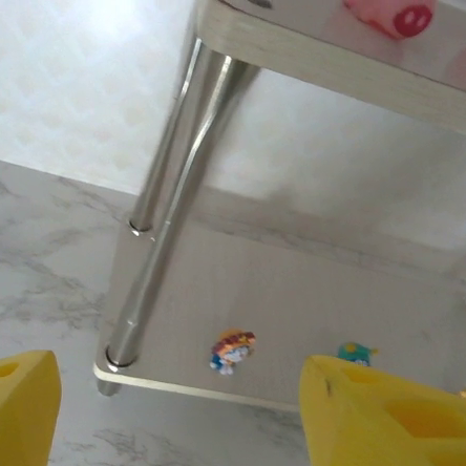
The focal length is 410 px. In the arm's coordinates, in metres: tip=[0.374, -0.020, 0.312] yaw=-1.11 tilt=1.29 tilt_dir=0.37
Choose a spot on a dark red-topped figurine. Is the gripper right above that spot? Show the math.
Dark red-topped figurine: at (233, 350)
Going straight down, the gripper lands: below the image
Offset right in the image ≈ 0.105 m
Offset up in the image ≈ 0.132 m
Image right, in the arm's axes = (cos(yaw), sin(yaw)) = (cos(-1.11), sin(-1.11)) = (0.445, -0.896)
Image up, in the arm's axes = (-sin(yaw), cos(yaw)) = (0.896, 0.445)
Move = offset right · image right + offset up · image up = 0.105 · (0.445, -0.896) + 0.132 · (0.896, 0.445) = (0.165, -0.035) m
Goal = tip + move = (0.374, -0.020) + (0.165, -0.035) = (0.539, -0.055) m
Length of the move = √(0.165² + (-0.035)²) = 0.169 m
Lined up (within 0.02 m)? 0.169 ≥ 0.02, so no
